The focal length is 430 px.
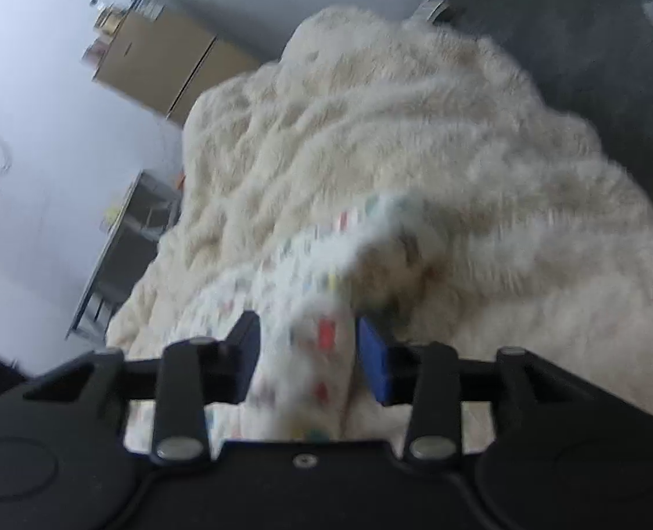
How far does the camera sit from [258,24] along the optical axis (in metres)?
1.701

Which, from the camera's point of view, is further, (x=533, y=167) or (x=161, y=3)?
(x=161, y=3)

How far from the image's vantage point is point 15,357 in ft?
7.007

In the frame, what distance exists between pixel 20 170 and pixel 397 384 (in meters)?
2.624

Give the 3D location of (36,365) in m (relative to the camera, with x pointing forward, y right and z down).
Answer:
(2.201, -1.786, 0.673)

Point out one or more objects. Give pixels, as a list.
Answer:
- printed garment (322,349)

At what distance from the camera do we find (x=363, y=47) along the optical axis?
0.493 m

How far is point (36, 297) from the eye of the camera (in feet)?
8.159

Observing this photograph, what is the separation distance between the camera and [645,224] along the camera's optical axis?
205mm

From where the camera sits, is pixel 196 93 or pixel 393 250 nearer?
pixel 393 250

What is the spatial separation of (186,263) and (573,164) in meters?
0.507

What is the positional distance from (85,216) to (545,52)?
238.4 centimetres

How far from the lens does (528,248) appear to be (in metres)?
0.204

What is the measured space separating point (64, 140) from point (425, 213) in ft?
7.511

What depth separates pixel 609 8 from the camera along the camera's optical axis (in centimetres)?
87.5

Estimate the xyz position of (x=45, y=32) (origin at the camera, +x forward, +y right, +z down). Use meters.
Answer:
(1.532, -1.357, -1.092)

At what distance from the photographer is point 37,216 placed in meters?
2.158
